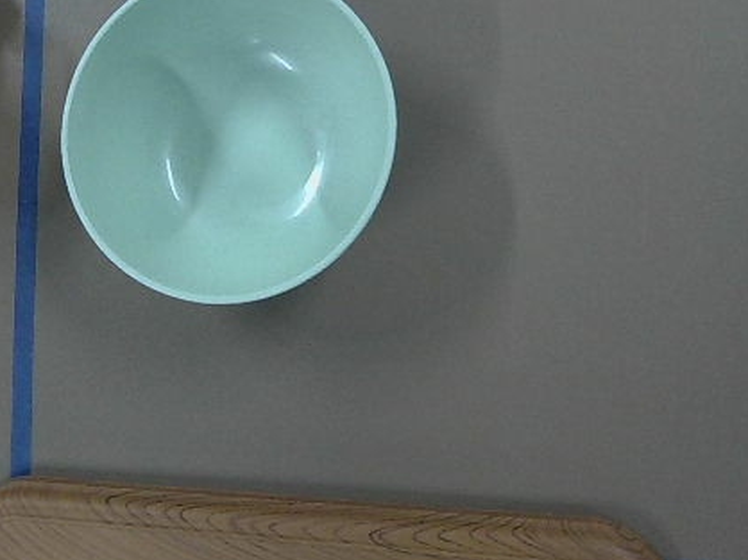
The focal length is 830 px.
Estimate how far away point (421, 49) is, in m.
0.371
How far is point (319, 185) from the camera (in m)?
0.363
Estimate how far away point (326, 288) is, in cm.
36.4
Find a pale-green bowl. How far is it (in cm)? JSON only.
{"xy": [231, 113], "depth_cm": 37.6}
